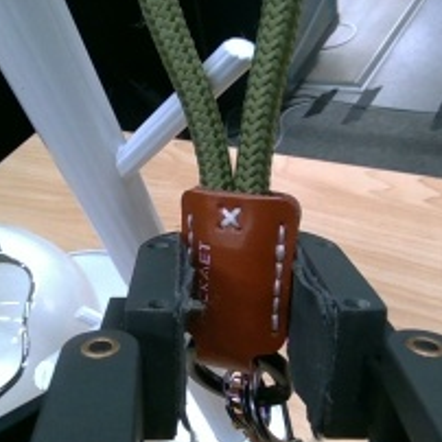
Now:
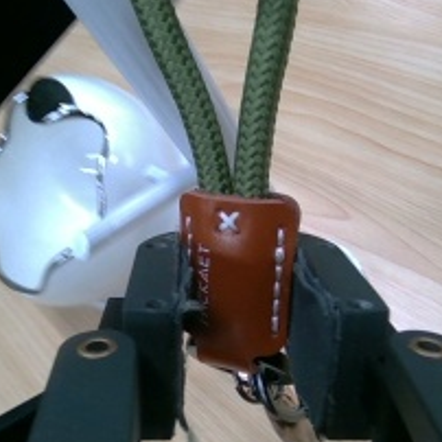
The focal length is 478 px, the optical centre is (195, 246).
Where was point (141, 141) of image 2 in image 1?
[66, 288]
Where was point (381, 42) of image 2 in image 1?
hidden
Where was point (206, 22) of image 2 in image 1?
hidden
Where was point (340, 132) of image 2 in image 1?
hidden
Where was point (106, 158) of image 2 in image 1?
[30, 303]
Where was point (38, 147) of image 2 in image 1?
out of view
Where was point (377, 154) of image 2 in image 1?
hidden
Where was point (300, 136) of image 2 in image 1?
hidden
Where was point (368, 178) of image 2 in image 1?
hidden
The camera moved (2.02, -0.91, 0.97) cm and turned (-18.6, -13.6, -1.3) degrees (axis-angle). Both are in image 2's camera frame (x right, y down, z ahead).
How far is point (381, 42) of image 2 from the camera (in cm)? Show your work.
In image 1: hidden, so can't triangulate
Depth by eye ≈ 32.0 cm
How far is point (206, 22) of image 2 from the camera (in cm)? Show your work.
In image 1: hidden, so can't triangulate
Depth by eye ≈ 41.7 cm
